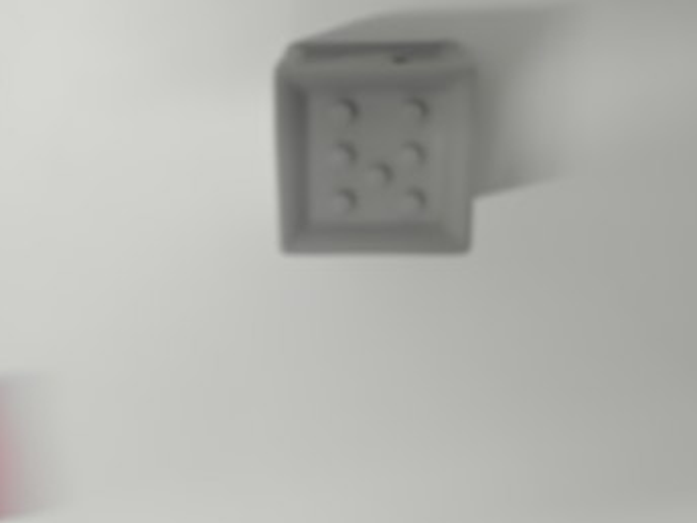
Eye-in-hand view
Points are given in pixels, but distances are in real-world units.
The distance of the spot at (53, 11) from the spot at (623, 363) is about 0.22 m.
Judging by eye, the spot at (661, 69) is 0.33 m from the camera.
Depth-wise, of the spot at (262, 493) and the spot at (53, 11), the nearer is the spot at (53, 11).
The estimated depth of the spot at (621, 323) from the camera is 0.35 m.
